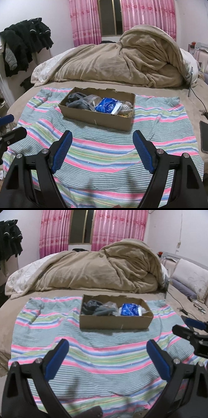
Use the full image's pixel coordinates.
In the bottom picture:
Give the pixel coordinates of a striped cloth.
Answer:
[99, 354]

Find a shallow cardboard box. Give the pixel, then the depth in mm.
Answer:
[115,322], 310 mm

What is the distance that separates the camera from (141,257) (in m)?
0.548

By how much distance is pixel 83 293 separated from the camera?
1.872ft

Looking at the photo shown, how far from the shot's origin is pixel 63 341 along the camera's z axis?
0.108 m

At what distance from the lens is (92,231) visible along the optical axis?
2.035 m

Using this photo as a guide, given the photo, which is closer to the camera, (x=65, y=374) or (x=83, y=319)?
(x=65, y=374)

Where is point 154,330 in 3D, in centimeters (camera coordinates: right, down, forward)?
(19.9, 6.8, 34.8)

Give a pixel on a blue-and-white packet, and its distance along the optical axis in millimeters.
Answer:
(129,309), 331 millimeters

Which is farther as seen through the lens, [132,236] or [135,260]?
[132,236]

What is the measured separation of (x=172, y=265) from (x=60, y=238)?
2.783m

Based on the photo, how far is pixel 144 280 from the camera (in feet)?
2.176

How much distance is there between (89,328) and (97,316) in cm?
6.4

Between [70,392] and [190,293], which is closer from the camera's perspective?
[70,392]

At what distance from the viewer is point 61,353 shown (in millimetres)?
98

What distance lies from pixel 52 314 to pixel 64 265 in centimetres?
40.0

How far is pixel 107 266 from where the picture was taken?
59.1cm

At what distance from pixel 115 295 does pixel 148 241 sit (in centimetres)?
298.5

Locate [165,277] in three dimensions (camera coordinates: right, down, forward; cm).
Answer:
(59.1, -35.3, 75.8)

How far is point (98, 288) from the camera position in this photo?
0.622 metres
